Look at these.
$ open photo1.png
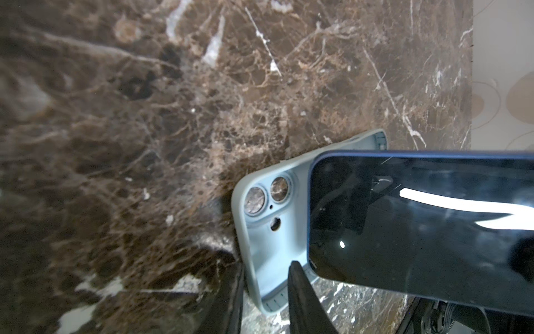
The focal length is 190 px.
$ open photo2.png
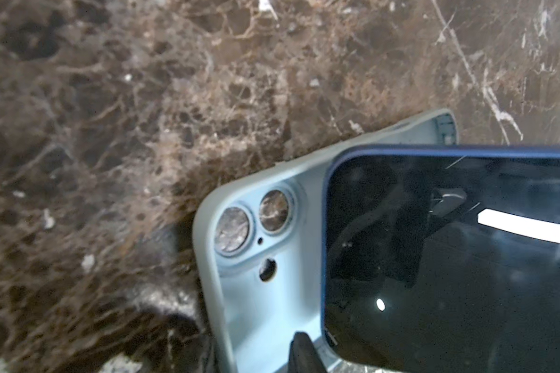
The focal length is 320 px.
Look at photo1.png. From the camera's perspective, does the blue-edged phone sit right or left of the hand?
Right.
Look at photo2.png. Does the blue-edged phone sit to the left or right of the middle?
Right.
